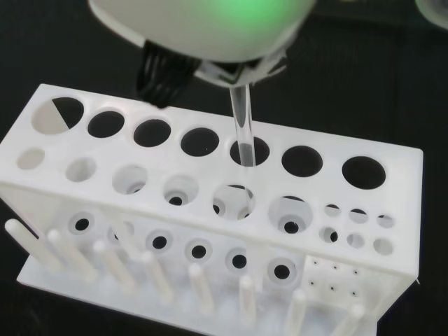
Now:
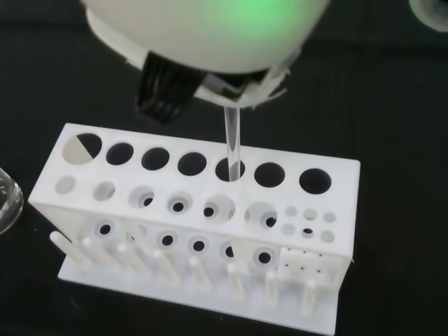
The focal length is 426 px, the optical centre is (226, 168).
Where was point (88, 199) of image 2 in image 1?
[59, 178]
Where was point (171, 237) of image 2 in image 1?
[164, 239]
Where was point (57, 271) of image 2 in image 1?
[17, 274]
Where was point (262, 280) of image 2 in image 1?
[281, 301]
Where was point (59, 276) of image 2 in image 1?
[18, 279]
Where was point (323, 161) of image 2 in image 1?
[374, 147]
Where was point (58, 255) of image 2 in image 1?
[21, 254]
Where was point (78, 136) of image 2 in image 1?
[54, 100]
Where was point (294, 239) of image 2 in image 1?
[335, 248]
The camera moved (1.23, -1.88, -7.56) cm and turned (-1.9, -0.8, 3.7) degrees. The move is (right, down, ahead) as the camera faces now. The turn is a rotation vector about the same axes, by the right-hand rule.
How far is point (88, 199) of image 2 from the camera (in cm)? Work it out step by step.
Match in image 1: (59, 178)
Lens distortion: small
Without the rotation = (59, 178) rotated by (1.9, 0.8, -3.7) degrees = (66, 174)
Parallax in y = 174 − 199 = -25 px
Pixels from centre = 174 − 168 = 6 px
Depth = (focal length × move down − pixels from centre × move ahead) / parallax = (426 × (-1.88) − 6 × (-7.56)) / (-25) = (-800.88 − (-45.36)) / (-25) = -755.52 / (-25) = 30.2 cm
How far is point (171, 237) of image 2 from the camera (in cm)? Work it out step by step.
Match in image 1: (164, 239)
Lens distortion: small
Without the rotation = (164, 239) rotated by (1.9, 0.8, -3.7) degrees = (175, 228)
Parallax in y = 228 − 237 = -9 px, too small to triangulate
Depth by eye ≈ 38.2 cm
